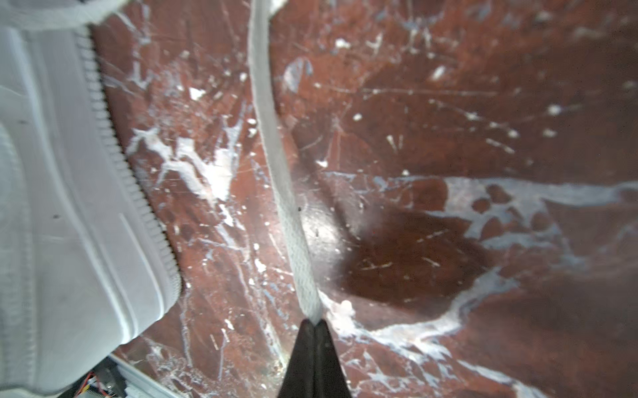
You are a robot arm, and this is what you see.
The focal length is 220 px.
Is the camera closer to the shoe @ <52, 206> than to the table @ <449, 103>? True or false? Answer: False
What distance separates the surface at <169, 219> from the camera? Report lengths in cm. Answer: 14.8 centimeters
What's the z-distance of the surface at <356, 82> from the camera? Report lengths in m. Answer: 0.075 meters
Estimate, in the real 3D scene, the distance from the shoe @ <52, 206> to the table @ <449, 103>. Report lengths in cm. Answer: 17.3 centimeters
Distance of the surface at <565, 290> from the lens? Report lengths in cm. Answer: 7.1 centimeters
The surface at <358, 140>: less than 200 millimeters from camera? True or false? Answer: True
